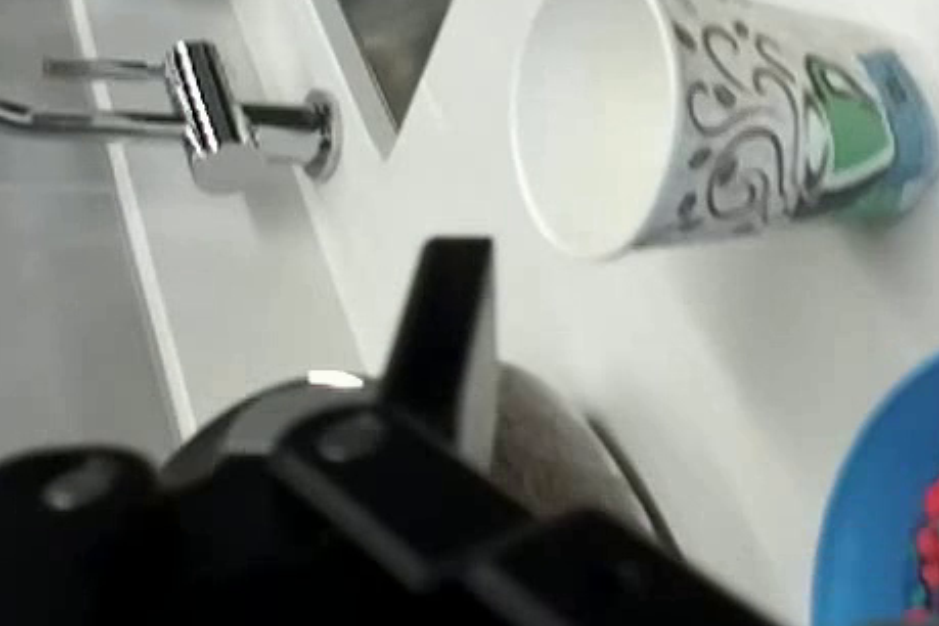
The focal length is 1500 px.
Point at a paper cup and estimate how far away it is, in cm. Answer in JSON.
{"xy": [719, 113], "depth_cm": 40.1}
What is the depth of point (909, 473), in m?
0.40
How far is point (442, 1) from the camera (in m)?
0.94
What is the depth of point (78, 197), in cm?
86.5
